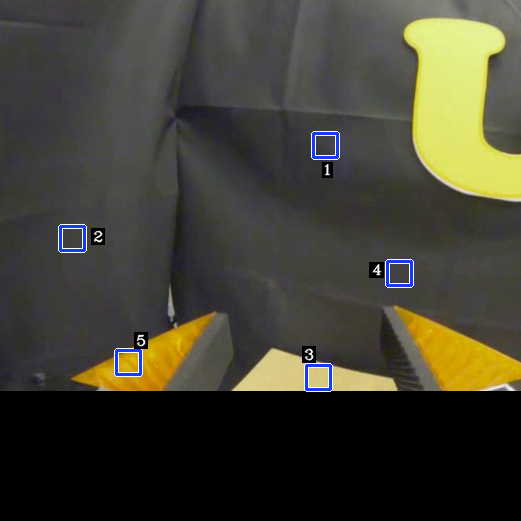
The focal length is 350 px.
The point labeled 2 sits 61.0 cm from the camera.
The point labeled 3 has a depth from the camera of 61.6 cm.
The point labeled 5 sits 10.2 cm from the camera.
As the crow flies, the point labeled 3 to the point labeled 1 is 54.3 cm.
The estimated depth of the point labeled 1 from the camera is 58.8 cm.
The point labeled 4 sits 56.2 cm from the camera.
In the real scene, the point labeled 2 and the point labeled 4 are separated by 63.5 cm, point to point.
